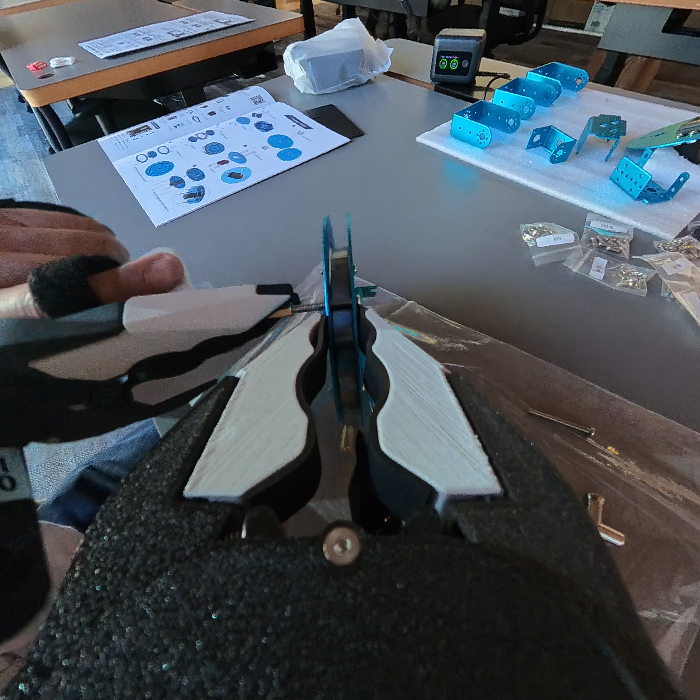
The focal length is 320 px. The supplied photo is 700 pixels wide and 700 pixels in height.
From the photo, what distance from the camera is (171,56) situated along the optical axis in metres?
0.774

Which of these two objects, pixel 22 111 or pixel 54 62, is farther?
pixel 22 111

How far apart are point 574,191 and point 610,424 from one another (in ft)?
0.874

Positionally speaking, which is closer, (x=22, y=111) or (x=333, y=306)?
(x=333, y=306)

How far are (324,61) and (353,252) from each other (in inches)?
17.25

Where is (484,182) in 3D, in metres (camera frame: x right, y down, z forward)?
(0.157, -0.196, 0.368)

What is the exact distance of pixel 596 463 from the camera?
0.193m

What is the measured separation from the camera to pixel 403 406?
0.277 feet

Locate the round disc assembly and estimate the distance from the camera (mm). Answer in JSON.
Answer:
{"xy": [337, 319], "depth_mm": 131}

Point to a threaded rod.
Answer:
[309, 307]

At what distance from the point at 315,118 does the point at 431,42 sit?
1427 millimetres

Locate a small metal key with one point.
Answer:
[612,535]

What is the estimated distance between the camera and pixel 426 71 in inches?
22.95

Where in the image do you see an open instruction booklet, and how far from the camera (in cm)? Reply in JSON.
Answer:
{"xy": [226, 148], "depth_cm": 45.3}

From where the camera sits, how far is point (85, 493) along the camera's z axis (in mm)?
369

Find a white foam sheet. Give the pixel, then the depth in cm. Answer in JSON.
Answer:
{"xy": [579, 173], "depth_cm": 35.8}

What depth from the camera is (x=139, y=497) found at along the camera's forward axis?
2.46 inches

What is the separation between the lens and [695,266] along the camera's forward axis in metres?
0.265

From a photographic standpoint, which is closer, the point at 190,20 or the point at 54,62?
the point at 54,62

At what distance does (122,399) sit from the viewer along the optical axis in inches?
5.77

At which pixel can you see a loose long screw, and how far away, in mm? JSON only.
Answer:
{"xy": [561, 421], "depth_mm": 207}

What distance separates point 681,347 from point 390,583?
30.0 centimetres

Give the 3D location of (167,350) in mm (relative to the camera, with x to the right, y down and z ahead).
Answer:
(-77, 0, 131)
